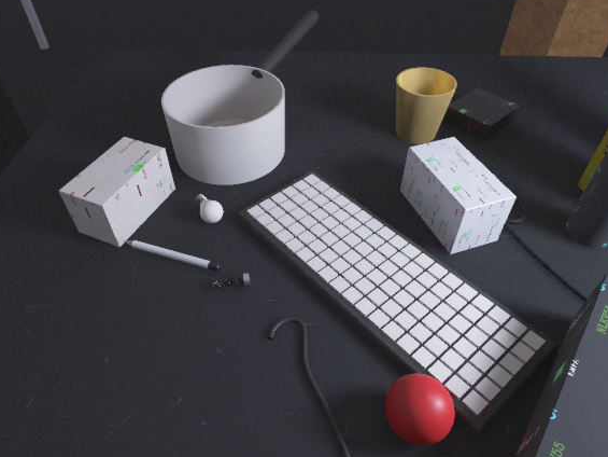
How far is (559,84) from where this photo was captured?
2.744 ft

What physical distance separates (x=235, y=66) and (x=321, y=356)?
453mm

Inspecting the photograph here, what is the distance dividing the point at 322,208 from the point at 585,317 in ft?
0.990

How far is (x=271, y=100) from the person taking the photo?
701 mm

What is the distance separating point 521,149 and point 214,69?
47.5cm

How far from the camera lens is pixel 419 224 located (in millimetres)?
592

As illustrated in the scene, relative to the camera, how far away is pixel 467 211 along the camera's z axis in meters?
0.508

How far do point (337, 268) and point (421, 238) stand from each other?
0.125 metres

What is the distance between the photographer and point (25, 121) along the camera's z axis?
2388 mm

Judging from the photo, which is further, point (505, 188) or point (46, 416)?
point (505, 188)

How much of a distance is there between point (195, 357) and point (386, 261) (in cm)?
23.2

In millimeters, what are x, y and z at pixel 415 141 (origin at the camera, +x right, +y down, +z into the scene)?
(170, -132, 710)

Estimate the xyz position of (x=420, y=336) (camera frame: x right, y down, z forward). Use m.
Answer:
(0.114, 0.106, 0.460)

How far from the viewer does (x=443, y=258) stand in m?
0.553

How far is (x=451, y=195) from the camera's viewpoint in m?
0.523

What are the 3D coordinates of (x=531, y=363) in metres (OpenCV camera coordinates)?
(0.213, 0.127, 0.444)

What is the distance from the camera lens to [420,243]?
0.570 meters

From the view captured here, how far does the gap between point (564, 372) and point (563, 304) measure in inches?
5.67

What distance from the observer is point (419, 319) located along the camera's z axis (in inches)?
18.75
